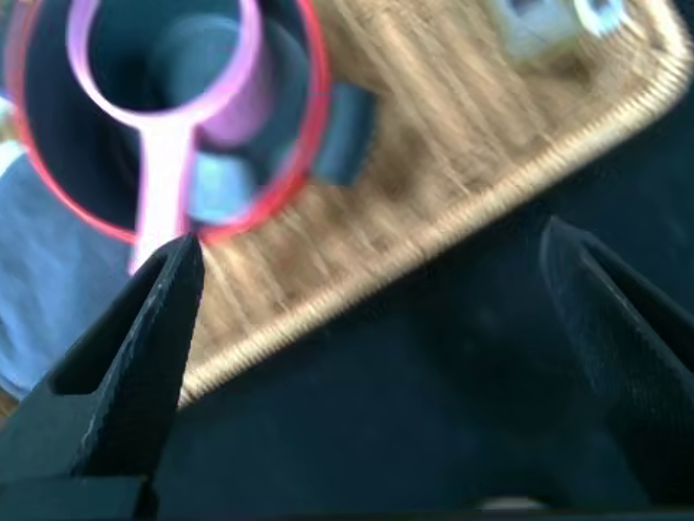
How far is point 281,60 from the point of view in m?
0.244

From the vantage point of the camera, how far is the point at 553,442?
27.3 centimetres

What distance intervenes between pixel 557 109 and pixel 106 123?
24.4 centimetres

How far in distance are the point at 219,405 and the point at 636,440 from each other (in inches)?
10.10

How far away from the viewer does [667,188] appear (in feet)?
0.838

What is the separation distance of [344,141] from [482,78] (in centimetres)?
10.1

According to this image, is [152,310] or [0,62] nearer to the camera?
[152,310]

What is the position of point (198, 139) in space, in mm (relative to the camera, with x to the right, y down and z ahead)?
(-70, -57, 219)

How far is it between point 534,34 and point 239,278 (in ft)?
0.655

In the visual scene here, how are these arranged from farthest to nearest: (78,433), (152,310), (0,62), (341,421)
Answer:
(341,421) → (0,62) → (152,310) → (78,433)

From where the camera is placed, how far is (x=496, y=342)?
27.2 centimetres

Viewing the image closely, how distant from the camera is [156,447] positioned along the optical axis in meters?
0.091

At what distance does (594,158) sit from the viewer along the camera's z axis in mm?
257

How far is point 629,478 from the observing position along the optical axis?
0.888ft

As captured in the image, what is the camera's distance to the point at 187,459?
0.301 metres

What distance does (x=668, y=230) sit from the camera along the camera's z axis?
25.7 cm

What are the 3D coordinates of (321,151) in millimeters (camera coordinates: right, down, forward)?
(-11, -48, 203)

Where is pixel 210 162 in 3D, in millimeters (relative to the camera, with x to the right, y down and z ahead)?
(-75, -54, 254)

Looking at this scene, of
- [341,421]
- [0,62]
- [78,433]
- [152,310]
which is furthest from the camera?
[341,421]

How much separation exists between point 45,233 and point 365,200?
0.553 feet

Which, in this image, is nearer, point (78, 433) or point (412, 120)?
point (78, 433)

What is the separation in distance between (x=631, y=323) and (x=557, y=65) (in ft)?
0.687
